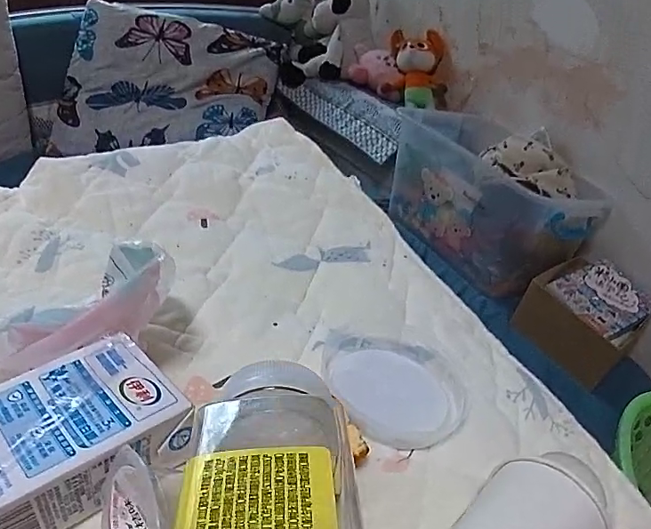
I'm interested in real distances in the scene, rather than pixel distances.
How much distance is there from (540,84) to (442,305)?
100.5 centimetres

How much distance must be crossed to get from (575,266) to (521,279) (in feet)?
0.492

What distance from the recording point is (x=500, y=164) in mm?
1067

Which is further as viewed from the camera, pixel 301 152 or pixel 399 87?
pixel 399 87

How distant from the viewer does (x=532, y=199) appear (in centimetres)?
94.5

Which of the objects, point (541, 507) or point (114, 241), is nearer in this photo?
point (541, 507)

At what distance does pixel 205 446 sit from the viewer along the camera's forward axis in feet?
0.408

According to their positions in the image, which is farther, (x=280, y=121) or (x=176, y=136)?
(x=176, y=136)

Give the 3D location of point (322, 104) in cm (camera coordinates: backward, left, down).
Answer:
(-153.0, 0.1, -46.3)

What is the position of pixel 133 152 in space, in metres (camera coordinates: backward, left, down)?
(-0.510, 0.181, -0.117)

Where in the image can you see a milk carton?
(63, 450)

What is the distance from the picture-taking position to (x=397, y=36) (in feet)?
4.806

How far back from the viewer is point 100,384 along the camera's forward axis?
227 mm

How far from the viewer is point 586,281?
104.2 centimetres

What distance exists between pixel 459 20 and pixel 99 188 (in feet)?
4.018

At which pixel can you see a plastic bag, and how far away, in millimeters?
[90, 306], 242 millimeters

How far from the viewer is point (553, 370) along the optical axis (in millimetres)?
914

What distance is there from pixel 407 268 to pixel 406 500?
0.750ft

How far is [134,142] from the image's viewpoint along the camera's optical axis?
4.352ft
